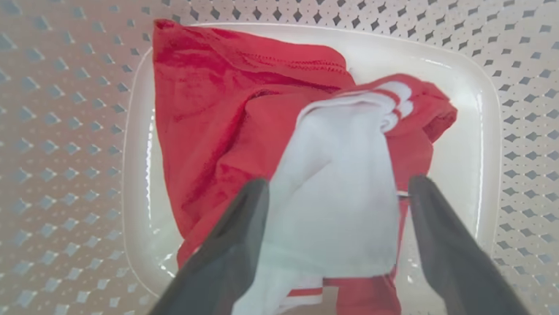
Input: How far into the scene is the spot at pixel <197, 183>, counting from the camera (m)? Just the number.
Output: 0.230
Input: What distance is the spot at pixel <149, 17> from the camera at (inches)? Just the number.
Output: 8.4
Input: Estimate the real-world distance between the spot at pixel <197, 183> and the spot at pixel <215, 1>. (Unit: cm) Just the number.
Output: 10.8
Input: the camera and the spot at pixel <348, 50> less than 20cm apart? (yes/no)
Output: No.
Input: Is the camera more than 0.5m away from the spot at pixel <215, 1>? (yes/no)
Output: No.
